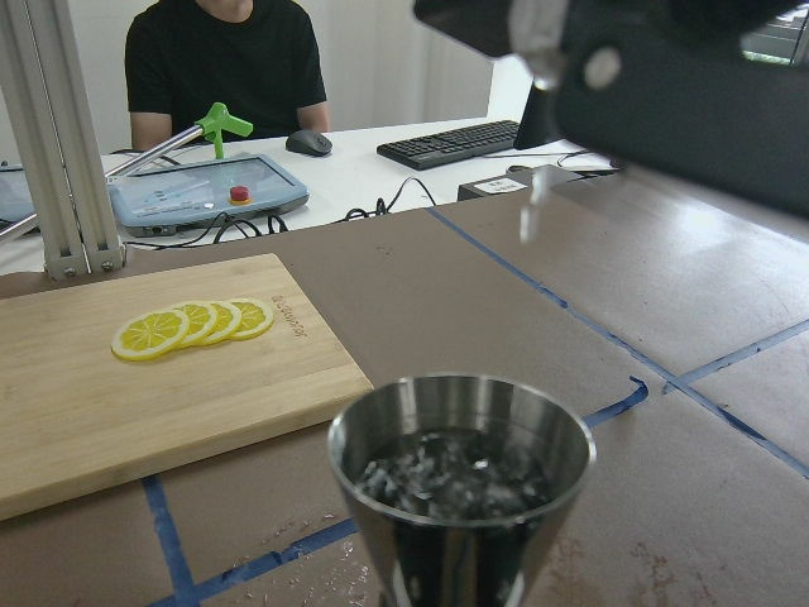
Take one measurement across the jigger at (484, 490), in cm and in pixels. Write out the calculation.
True size ≈ 4.6 cm
Edge pixels: (340, 490), (579, 490)
Apparent size = 579 − 340 = 239 px
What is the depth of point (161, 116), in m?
1.36
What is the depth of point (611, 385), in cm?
47.9
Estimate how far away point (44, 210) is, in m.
0.52
